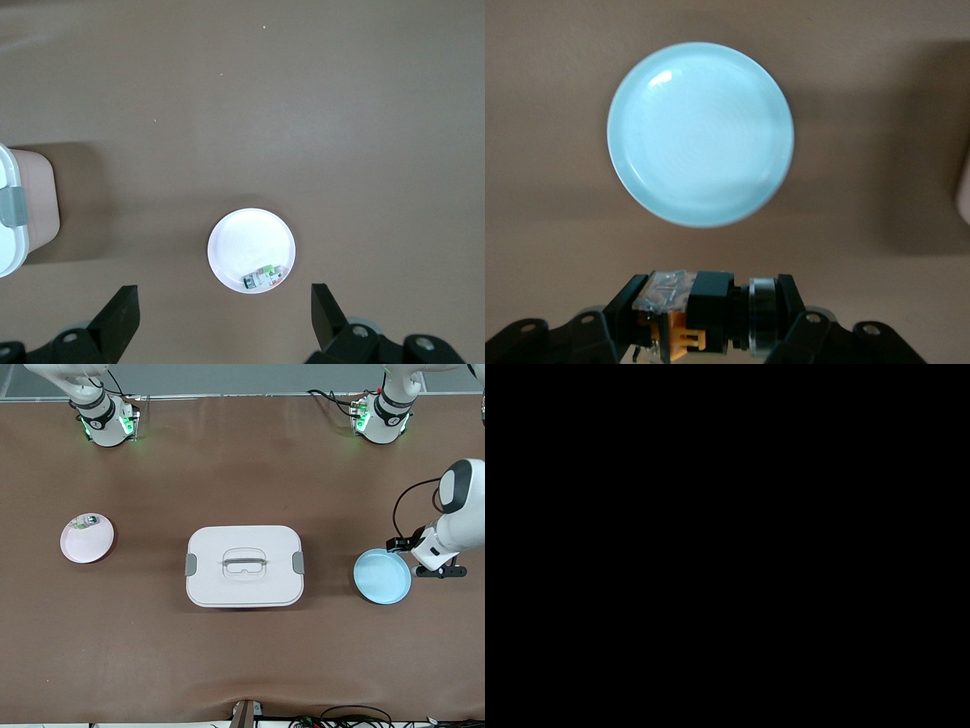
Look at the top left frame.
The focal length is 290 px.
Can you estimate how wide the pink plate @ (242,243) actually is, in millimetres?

approx. 186 millimetres

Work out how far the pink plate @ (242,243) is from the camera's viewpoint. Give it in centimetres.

approx. 62.4 centimetres

